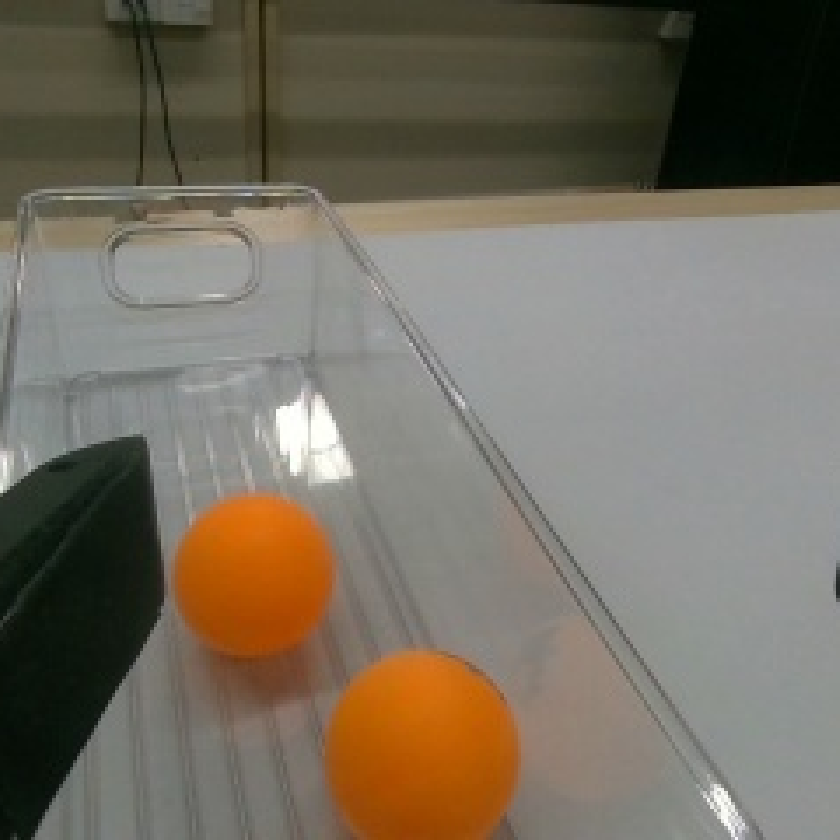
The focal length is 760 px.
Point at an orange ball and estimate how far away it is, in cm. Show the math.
Location: (250, 568)
Opposite edges: (196, 633), (309, 519)
Apparent size = sqrt((309 - 196)^2 + (633 - 519)^2) = 161 px
Physical size ≈ 3.8 cm
Distance = focal length * physical size / apparent size = 760 * 3.8 / 161 = 17.9 cm
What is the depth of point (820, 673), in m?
0.216
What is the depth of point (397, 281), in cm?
38.6
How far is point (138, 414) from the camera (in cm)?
27.6
